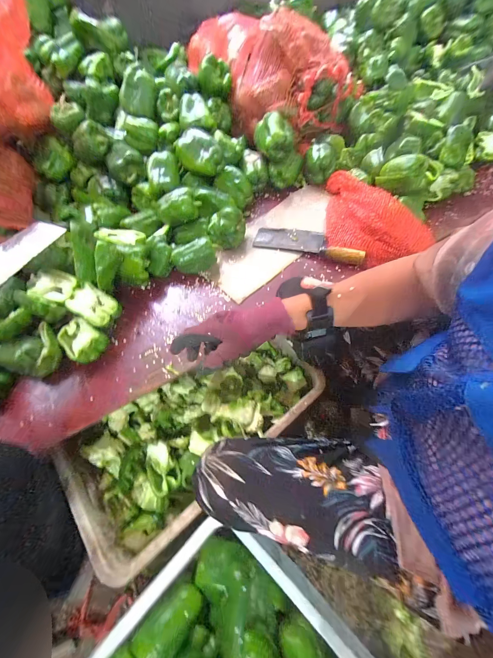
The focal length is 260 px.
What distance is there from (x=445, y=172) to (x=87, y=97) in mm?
993

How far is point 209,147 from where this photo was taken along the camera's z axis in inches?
24.46

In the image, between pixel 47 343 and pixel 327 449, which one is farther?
pixel 47 343

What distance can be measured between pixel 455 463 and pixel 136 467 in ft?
1.714

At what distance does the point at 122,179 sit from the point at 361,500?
2.768 ft

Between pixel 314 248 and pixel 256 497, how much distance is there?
51.6 cm

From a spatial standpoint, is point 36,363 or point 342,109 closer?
point 36,363

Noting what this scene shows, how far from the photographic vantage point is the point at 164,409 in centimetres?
55.5

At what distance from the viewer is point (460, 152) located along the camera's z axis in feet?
2.046

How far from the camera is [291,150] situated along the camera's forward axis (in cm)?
67.9

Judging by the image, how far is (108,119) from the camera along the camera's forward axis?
0.778m

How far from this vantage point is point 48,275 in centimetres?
54.3

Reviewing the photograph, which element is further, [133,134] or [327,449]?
[133,134]

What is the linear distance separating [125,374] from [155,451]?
0.158 meters

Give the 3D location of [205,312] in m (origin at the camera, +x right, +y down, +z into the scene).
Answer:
(-0.086, -0.034, 0.541)

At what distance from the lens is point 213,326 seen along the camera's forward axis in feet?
1.146

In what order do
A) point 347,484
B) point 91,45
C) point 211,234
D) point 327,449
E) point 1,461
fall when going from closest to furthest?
point 347,484 < point 327,449 < point 1,461 < point 211,234 < point 91,45

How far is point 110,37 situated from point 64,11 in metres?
0.148

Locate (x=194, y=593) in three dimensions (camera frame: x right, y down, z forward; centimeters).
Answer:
(-7.9, 40.6, 39.5)

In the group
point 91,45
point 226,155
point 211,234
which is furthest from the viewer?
point 91,45

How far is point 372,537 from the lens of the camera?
0.928 ft

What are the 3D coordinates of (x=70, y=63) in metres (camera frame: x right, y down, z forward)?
(-0.490, -0.738, 0.713)

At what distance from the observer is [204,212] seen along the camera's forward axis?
0.648 m
